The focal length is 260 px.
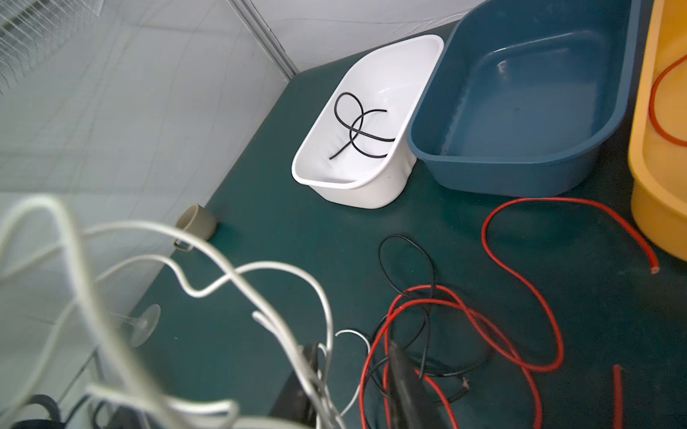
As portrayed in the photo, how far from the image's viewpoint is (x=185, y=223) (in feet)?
1.698

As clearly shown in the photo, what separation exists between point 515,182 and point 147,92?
680 millimetres

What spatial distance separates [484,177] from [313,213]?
9.52 inches

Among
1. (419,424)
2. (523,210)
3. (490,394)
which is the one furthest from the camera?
(523,210)

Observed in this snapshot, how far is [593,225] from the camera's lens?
19.7 cm

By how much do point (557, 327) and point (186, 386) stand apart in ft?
1.390

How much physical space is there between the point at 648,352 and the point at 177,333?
1.758 feet

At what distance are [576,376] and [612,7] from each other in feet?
1.067

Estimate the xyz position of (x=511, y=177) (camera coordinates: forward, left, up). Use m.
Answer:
(0.207, -0.139, 0.029)

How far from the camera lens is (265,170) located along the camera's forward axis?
21.63 inches

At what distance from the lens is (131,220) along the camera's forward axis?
0.555 metres

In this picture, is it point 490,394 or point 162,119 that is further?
point 162,119

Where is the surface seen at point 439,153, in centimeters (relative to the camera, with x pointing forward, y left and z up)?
(30.6, -11.6, 6.9)

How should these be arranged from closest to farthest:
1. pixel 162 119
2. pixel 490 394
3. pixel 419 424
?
pixel 419 424 → pixel 490 394 → pixel 162 119

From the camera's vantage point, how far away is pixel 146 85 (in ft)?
1.790

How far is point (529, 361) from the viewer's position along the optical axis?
0.180m

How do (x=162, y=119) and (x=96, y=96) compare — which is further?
(x=162, y=119)

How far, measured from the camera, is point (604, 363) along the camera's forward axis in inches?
6.29

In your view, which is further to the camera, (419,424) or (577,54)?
(577,54)

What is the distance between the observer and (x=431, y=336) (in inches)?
8.74

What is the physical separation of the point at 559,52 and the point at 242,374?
51.7 centimetres

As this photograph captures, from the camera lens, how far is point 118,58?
509 millimetres

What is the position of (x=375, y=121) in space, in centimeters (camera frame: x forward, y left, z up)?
(42.0, -5.4, 14.4)
